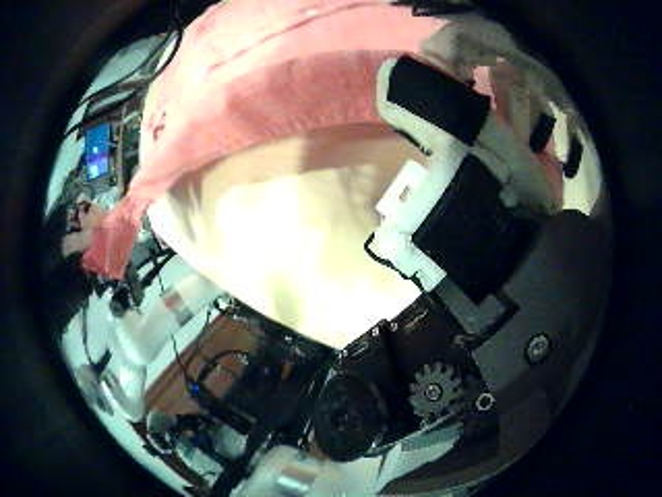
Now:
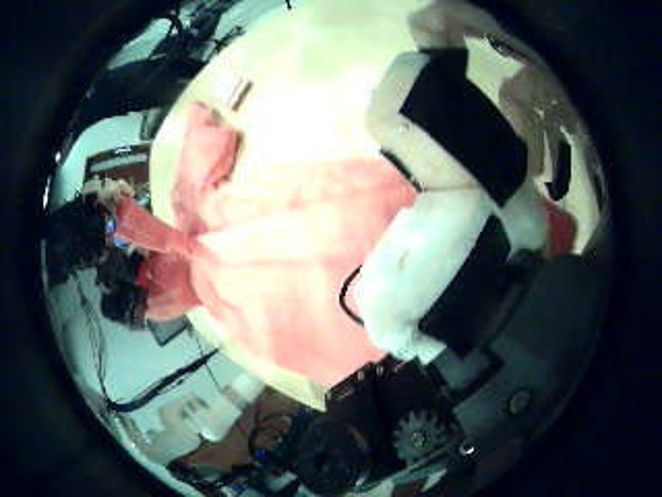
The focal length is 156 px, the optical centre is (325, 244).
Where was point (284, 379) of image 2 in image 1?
[236, 250]
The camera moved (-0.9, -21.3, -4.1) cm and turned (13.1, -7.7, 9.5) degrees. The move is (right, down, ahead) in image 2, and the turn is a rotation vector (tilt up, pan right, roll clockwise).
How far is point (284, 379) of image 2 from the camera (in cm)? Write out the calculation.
Match in image 1: (236, 250)
Lens distortion: too large to triangulate
Estimated depth: about 26.0 cm
